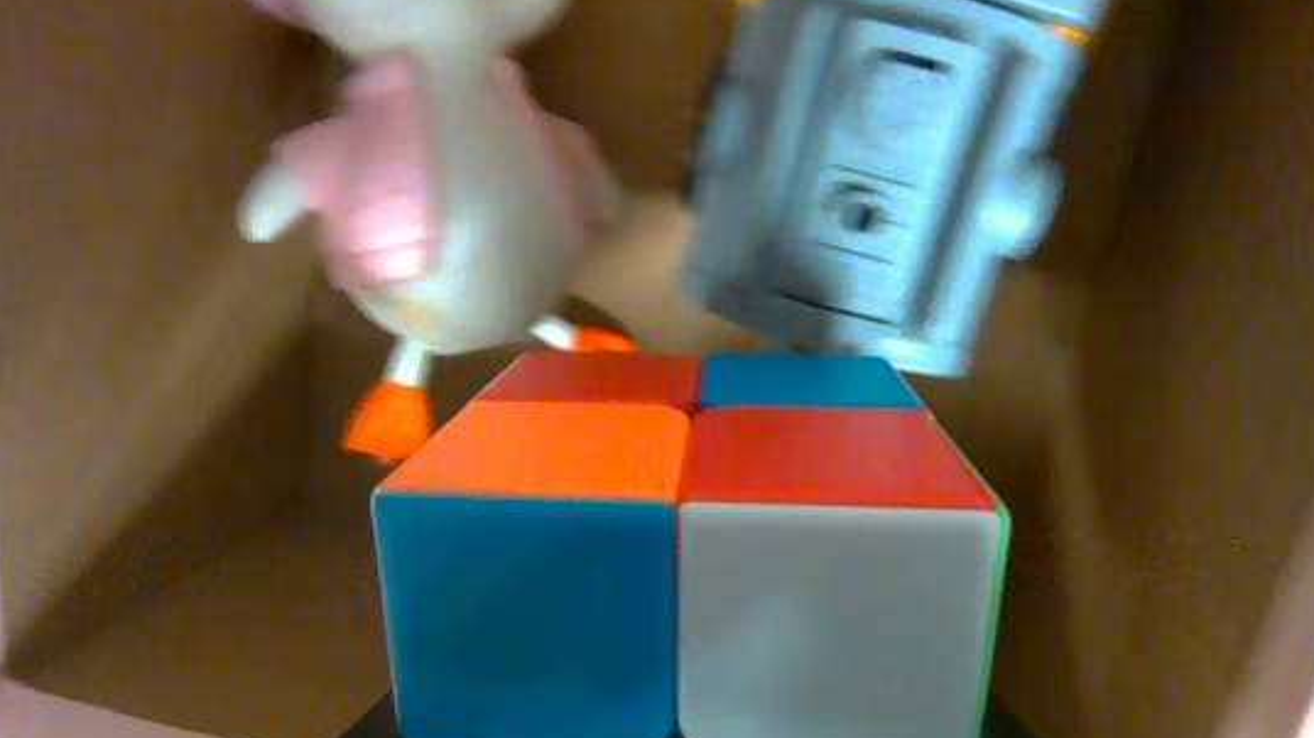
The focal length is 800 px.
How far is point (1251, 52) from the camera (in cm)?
12.4
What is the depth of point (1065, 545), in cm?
15.5
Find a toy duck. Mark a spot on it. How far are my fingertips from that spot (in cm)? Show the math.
Where the fingertips would meet: pixel (653, 699), depth ≈ 9.5 cm
Toy duck: pixel (457, 187), depth ≈ 14.3 cm
Ahead = object depth - fingertip depth = 14.3 - 9.5 = 4.8 cm
Right of the fingertips ≈ -3.5 cm
Down from the fingertips ≈ -7.4 cm
Total distance = √(ahead² + right² + down²) = √(4.8² + (-3.5)² + (-7.4)²) = 9.5 cm
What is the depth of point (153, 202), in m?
0.147
